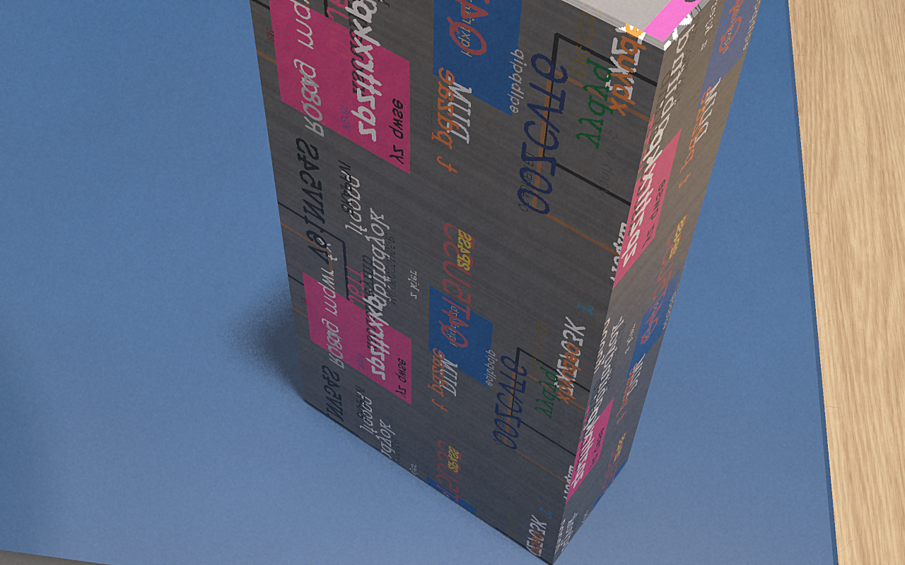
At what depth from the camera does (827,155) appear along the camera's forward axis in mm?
1388

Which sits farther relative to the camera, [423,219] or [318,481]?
[318,481]

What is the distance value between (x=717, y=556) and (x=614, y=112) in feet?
0.597

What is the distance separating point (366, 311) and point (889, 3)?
1385 millimetres

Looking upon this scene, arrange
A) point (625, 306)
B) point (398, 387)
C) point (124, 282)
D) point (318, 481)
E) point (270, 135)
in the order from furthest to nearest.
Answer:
1. point (124, 282)
2. point (318, 481)
3. point (398, 387)
4. point (270, 135)
5. point (625, 306)

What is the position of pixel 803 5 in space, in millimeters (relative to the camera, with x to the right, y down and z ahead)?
(422, -333, 1527)

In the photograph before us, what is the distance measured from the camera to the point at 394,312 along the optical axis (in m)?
0.298

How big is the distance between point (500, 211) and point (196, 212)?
19.3 centimetres

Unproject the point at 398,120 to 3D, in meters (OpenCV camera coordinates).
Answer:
(-0.010, -0.031, 0.243)

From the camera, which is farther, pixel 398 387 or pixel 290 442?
pixel 290 442

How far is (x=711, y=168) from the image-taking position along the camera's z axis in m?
0.258

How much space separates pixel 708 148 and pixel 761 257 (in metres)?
0.169

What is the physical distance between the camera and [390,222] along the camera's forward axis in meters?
0.271

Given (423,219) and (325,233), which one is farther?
(325,233)

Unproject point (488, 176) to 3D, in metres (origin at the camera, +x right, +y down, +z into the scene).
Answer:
(0.007, -0.020, 0.238)

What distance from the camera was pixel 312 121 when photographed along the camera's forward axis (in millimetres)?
262

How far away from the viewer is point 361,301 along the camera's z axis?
1.002 ft

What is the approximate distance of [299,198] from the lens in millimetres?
289

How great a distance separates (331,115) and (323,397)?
125 mm

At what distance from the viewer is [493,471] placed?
325 mm

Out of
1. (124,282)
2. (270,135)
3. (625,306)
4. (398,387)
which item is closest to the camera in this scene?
(625,306)

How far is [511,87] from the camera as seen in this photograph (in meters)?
0.216

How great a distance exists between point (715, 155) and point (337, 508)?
0.157 metres
